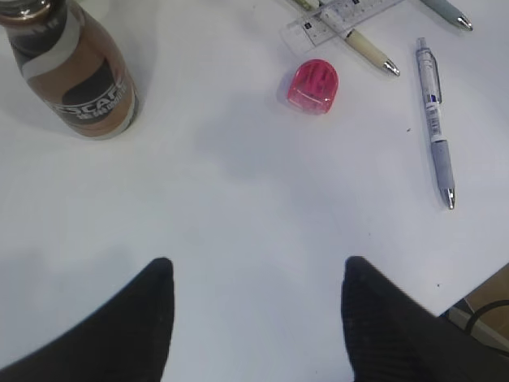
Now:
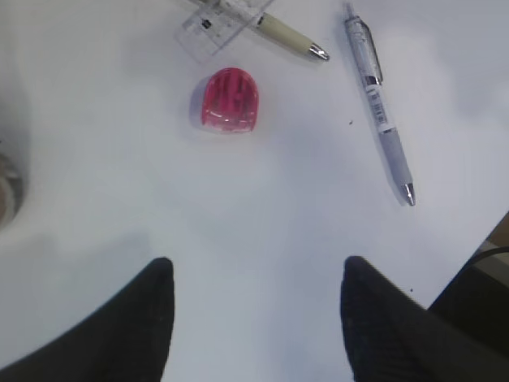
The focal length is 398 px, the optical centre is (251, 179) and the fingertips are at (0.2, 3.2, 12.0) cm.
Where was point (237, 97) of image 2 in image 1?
[320, 84]
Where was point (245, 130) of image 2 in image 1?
[321, 112]
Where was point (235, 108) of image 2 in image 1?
[316, 92]
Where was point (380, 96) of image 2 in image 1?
[437, 112]
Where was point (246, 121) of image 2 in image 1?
[323, 105]
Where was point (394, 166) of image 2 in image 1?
[440, 171]
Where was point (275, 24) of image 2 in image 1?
[360, 39]
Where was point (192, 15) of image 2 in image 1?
[297, 19]
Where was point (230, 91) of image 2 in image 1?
[316, 77]
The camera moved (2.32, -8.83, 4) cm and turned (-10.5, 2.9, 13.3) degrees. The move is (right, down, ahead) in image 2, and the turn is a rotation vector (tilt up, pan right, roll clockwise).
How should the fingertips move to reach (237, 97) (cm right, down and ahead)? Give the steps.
Same point in image 1: (320, 84)
Lens distortion: small
With the camera's turn undone = (320, 84) rotated by (10.5, -2.9, -13.3) degrees = (270, -8)
Shift in y = -8 - 97 = -105 px
Pixels from centre = -8 - 179 = -187 px
Depth = (focal length * move down - pixels from centre * move ahead) / shift = (398 * (-8.83) - (-187) * 4) / (-105) = (-3514.34 - (-748)) / (-105) = -2766.34 / (-105) = 26.3 cm
Right of the camera = (x - centre x) * depth / focal length = (237 - 251) * 26.3 / 398 = -0.9 cm
Down from the camera = (y - centre y) * depth / focal length = (97 - 179) * 26.3 / 398 = -5.4 cm
From the fingertips = (right, down, depth) - fingertips = (-0.9, -5.4, 26.3) - (0.2, 3.2, 12.0) = (-1.1, -8.6, 14.3) cm
If I closed now, would that point be between the fingertips? no
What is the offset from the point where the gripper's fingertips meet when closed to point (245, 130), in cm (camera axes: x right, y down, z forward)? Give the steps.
Same point in image 1: (321, 112)
Lens distortion: small
With the camera's turn undone = (321, 112) rotated by (10.5, -2.9, -13.3) degrees = (277, 22)
Shift in y = 22 - 130 = -108 px
Pixels from centre = 22 - 179 = -157 px
Depth = (focal length * move down - pixels from centre * move ahead) / shift = (398 * (-8.83) - (-157) * 4) / (-108) = (-3514.34 - (-628)) / (-108) = -2886.34 / (-108) = 26.7 cm
Right of the camera = (x - centre x) * depth / focal length = (245 - 251) * 26.7 / 398 = -0.4 cm
Down from the camera = (y - centre y) * depth / focal length = (130 - 179) * 26.7 / 398 = -3.3 cm
From the fingertips = (right, down, depth) - fingertips = (-0.4, -3.3, 26.7) - (0.2, 3.2, 12.0) = (-0.6, -6.5, 14.7) cm
If I closed now, would that point be between the fingertips? no
